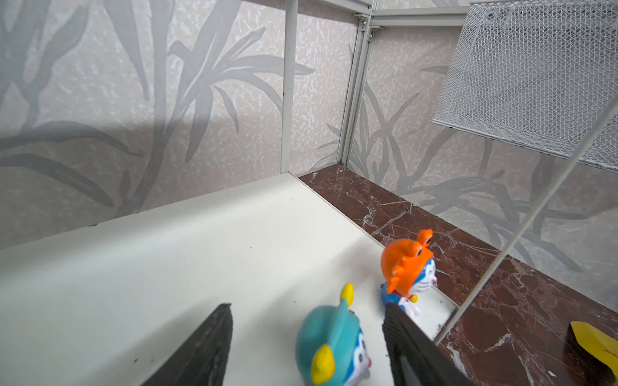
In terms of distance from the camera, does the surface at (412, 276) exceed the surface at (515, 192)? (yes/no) No.
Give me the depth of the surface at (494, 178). That's 471mm.
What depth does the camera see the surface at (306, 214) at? The depth is 200mm.
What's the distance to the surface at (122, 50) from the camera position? The depth is 307mm.
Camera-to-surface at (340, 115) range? Its depth is about 674mm.
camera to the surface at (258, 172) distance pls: Looks like 555mm.
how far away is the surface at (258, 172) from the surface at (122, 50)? Just about 316mm.
